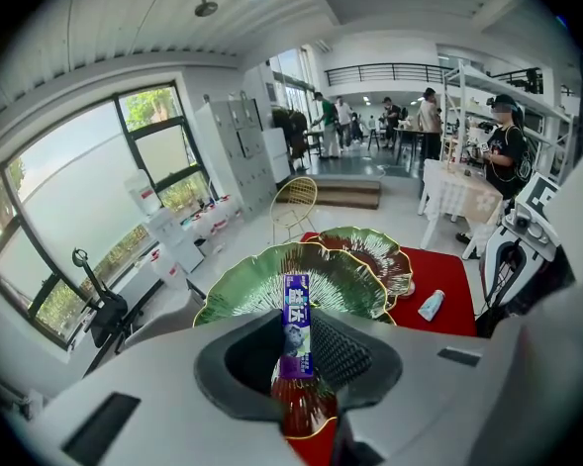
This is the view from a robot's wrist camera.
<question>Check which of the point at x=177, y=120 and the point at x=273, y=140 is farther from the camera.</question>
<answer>The more distant is the point at x=273, y=140.</answer>
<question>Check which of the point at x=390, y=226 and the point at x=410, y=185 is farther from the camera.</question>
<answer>The more distant is the point at x=410, y=185.</answer>
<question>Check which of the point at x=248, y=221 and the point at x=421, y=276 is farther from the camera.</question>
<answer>The more distant is the point at x=248, y=221.</answer>
